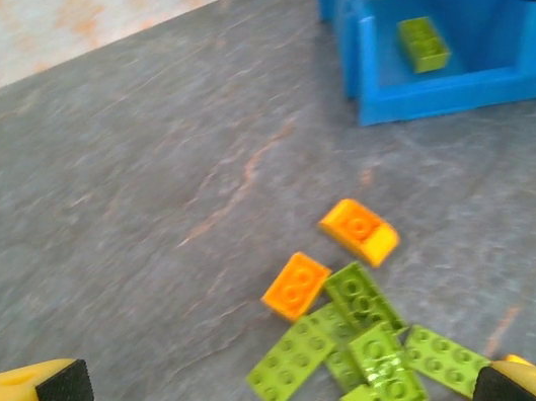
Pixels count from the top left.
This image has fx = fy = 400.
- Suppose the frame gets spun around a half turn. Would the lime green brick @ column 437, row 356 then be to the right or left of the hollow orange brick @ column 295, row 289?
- left
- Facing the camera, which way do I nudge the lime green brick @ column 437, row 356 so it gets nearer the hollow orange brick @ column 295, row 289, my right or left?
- right
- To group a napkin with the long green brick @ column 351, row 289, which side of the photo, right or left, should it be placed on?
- right
